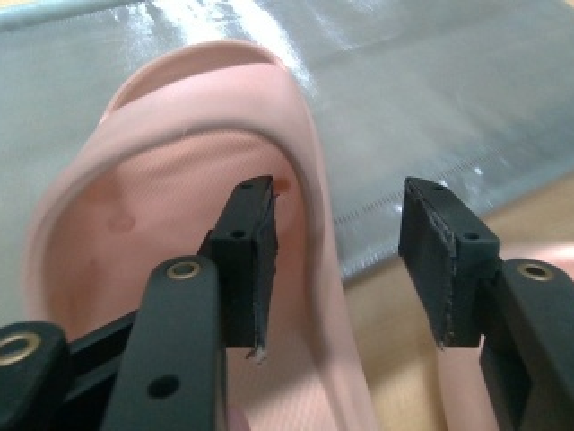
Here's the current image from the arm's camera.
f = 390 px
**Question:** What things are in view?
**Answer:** Pink slippers, shiny grey sheet, tan surface, gripper

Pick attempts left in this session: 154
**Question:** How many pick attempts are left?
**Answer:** 154 pick attempts

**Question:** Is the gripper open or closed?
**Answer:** The gripper is open, with a gap between its jaws.

**Question:** How far is the spot seen at (474,92) beyond the point at (479,234) as seen from the camera? A rough figure will do.
**Answer:** 15 cm.

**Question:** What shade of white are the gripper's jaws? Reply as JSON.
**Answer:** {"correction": "The gripper's jaws are not white", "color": "black"}

